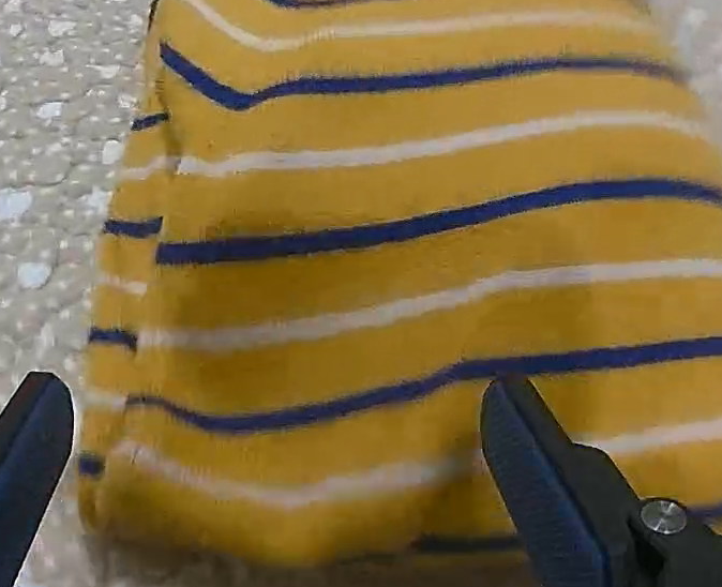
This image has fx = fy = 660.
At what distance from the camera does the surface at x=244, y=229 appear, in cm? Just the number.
16.9

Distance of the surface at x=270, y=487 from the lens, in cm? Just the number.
15.2

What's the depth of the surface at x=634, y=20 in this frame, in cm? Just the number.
20.6

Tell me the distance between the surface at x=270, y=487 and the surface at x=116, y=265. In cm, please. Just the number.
9.4

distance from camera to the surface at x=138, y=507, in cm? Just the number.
14.8

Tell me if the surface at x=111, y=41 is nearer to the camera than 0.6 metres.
Yes

